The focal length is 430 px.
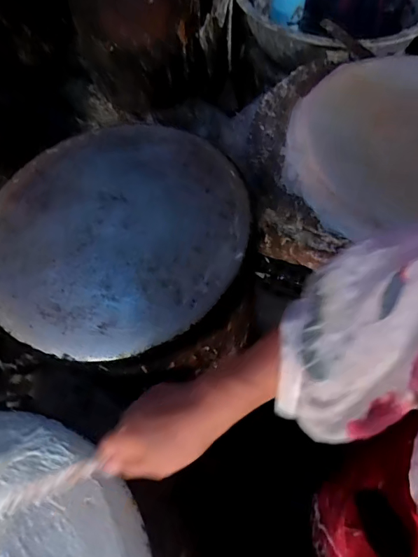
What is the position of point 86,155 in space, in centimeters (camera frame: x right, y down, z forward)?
(-18.5, -18.6, 65.2)

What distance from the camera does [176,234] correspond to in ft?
1.868

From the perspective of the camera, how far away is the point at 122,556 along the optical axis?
44.5 cm

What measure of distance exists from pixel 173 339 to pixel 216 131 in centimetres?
79.2

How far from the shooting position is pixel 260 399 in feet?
1.293

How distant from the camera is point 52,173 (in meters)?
0.640

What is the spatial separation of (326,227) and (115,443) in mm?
432

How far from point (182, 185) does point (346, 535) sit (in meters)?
0.479

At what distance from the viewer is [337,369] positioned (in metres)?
0.355

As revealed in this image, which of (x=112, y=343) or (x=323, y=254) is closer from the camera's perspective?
(x=112, y=343)

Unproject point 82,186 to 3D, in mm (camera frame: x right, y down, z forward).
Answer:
(-179, -132, 618)

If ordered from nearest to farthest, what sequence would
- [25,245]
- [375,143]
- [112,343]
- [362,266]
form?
[362,266]
[112,343]
[25,245]
[375,143]

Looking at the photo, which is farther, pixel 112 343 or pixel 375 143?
pixel 375 143

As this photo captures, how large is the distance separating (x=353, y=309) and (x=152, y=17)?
892mm

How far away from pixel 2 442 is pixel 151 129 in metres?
0.459

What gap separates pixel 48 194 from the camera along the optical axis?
0.623 metres

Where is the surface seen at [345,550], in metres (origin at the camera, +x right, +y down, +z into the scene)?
(0.153, 0.302, 0.499)

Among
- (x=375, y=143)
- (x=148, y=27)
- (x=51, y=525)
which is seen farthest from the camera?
(x=148, y=27)

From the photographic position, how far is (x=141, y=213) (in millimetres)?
584

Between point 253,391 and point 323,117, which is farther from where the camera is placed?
point 323,117

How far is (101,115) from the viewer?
1.221m

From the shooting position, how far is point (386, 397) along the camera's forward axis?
1.109 feet

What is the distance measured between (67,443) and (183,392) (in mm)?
173
